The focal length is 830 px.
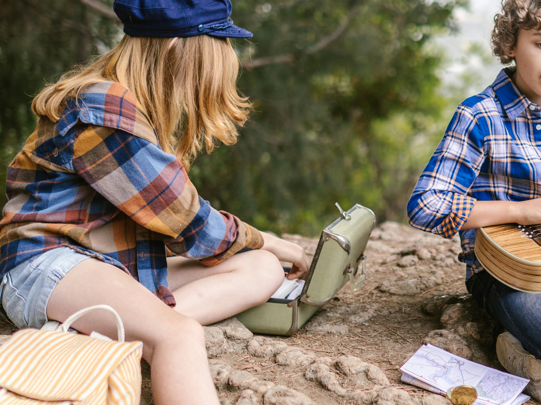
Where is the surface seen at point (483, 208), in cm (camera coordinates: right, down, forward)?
(67, 2, 255)

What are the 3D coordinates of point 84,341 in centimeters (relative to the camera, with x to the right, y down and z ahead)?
(-45, 35, 216)

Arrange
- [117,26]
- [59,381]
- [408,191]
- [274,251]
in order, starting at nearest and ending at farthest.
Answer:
[59,381] → [274,251] → [117,26] → [408,191]

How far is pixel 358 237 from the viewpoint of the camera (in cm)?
290

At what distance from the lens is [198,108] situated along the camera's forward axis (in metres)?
2.56

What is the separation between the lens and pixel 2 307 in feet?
9.11

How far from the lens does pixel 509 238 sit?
2.51 metres

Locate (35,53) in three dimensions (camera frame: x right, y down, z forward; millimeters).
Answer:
(-1747, -1136, 6593)

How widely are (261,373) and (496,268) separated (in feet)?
2.66

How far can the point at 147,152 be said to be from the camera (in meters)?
2.40

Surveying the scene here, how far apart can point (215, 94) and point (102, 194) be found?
0.44 m

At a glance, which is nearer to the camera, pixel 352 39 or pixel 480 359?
pixel 480 359

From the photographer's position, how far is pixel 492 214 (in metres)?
2.52

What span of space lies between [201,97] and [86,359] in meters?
0.86

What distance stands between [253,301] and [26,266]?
2.41ft

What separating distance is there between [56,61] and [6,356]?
4.89 meters

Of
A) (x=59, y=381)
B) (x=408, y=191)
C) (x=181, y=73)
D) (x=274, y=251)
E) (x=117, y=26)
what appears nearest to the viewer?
(x=59, y=381)

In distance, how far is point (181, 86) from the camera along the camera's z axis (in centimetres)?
251

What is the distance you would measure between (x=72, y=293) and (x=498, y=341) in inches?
52.9

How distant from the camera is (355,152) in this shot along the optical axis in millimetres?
9554

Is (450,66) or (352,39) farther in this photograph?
(450,66)

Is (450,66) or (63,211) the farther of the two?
(450,66)

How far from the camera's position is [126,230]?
2590 millimetres
